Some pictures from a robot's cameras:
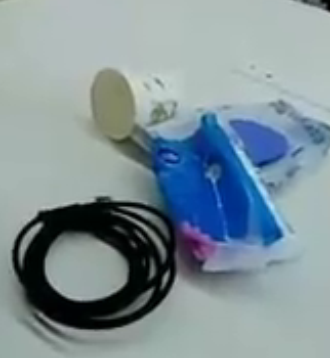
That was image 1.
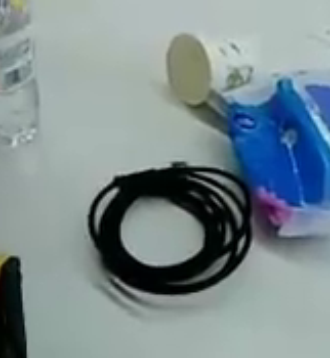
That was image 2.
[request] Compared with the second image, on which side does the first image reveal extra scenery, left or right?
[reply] Right
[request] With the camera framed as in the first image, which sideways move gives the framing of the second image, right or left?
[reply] Left
